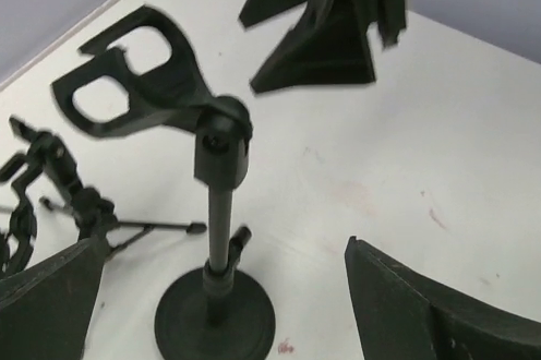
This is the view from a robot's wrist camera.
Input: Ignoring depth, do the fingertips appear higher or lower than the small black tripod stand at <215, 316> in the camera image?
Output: higher
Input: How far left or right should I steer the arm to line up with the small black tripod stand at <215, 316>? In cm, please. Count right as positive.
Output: -1.8
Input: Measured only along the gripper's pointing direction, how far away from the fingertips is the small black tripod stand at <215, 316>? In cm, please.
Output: 8.5
